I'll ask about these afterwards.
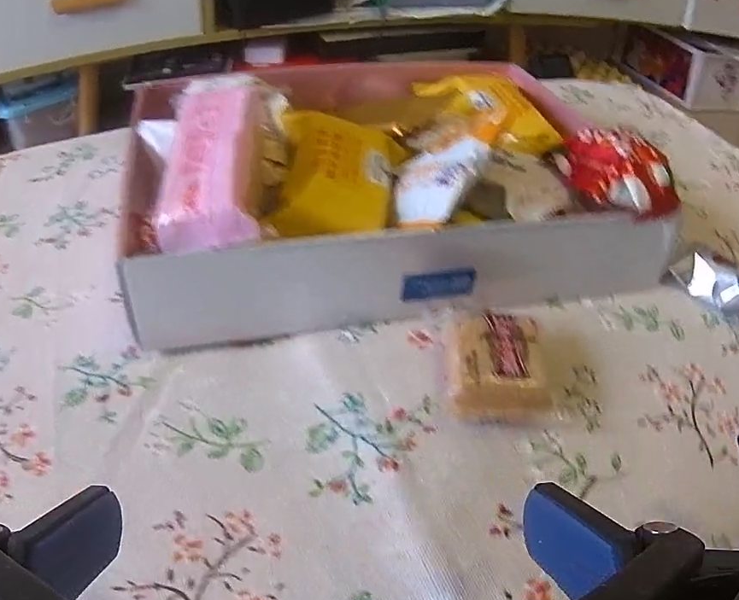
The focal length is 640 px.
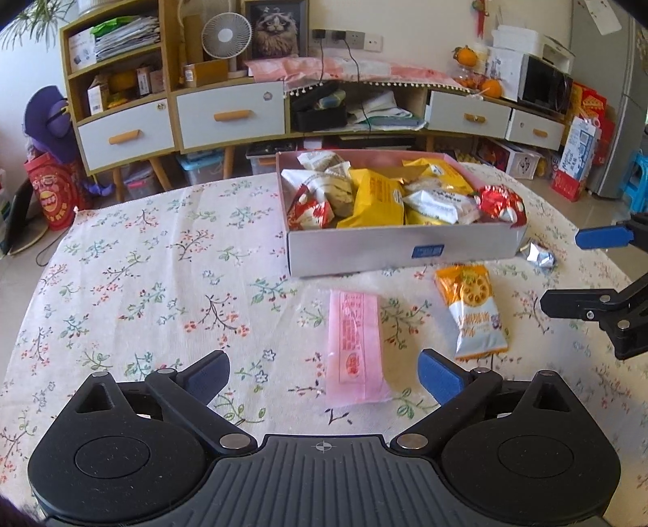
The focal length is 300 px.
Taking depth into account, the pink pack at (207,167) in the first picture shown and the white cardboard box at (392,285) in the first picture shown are 8.7 centimetres apart.
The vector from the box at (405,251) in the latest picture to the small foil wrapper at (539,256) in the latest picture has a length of 17.3 centimetres.
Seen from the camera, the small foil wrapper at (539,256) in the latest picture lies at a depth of 28.0 centimetres.
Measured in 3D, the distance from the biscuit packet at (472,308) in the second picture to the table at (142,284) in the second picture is 29.1 centimetres.
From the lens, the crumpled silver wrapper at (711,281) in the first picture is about 29.1 centimetres away.
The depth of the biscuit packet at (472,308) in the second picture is 20.1 centimetres.
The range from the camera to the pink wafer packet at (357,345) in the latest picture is 18.3 centimetres.
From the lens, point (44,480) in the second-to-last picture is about 20.4 centimetres away.
